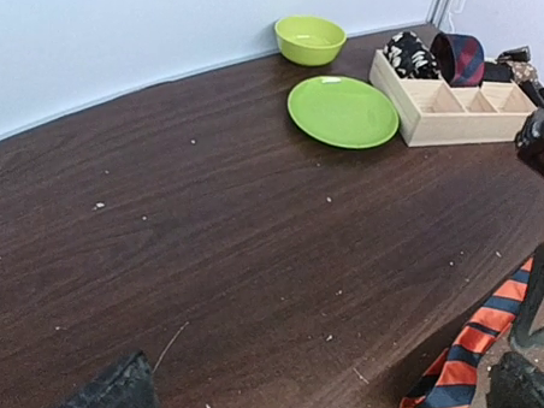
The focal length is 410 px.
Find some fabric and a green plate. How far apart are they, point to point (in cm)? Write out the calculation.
Fabric: at (437, 402), depth ~ 25.5 cm
Green plate: at (341, 111), depth ~ 55.1 cm
Difference in the image plane ~ 25.7 cm
Depth difference = 55.1 - 25.5 = 29.6 cm
Distance = sqrt(difference in the image plane**2 + depth difference**2) = sqrt(25.7**2 + 29.6**2) = 39.2 cm
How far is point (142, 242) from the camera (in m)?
0.372
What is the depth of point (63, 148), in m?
0.435
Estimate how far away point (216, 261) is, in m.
0.373
